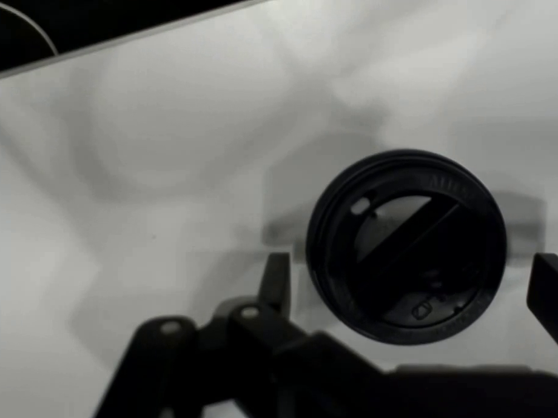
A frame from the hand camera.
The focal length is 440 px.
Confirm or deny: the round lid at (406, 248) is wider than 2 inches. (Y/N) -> Y
